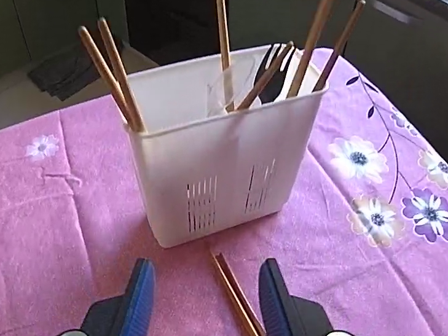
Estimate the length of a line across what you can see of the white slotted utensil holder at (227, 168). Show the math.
Real size ≈ 13.6 cm
Opposite edges: (135, 166), (318, 107)
Apparent size = √((318 − 135)² + (166 − 107)²) = 192 px
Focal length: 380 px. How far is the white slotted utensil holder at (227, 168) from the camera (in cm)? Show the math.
Depth = focal length × real size ÷ apparent size = 380 × 13.6 ÷ 192 = 26.9 cm
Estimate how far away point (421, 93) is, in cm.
73.4
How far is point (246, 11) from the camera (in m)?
1.026
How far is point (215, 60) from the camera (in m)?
0.273
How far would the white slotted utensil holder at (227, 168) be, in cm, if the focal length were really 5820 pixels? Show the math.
Depth = focal length × real size ÷ apparent size = 5820 × 13.6 ÷ 192 = 412.2 cm
